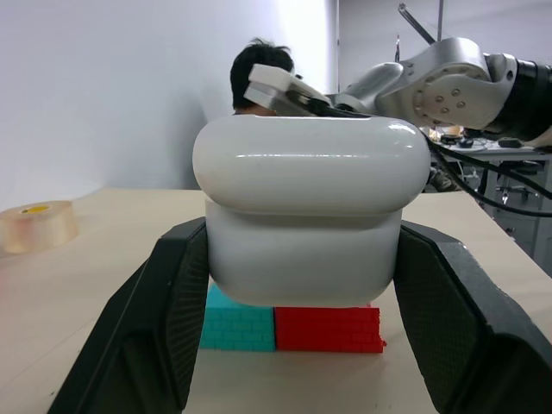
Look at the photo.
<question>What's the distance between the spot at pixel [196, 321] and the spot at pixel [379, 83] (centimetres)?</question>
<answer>approx. 25.2 cm</answer>
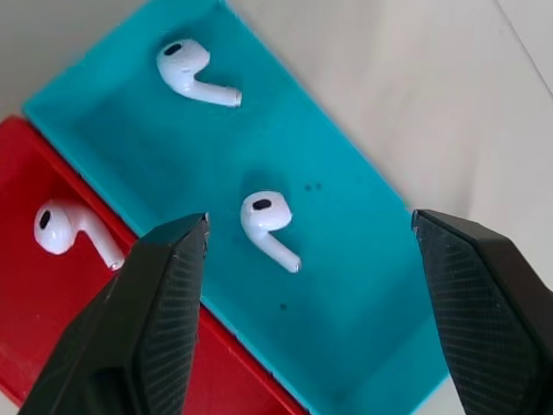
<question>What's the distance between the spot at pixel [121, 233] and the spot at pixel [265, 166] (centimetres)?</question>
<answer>approx. 6.7 cm</answer>
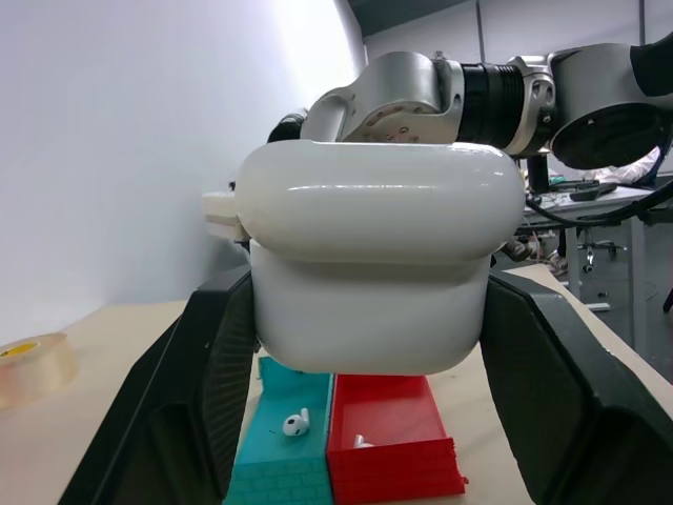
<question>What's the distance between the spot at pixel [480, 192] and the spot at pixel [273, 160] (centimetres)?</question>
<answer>approx. 3.8 cm</answer>
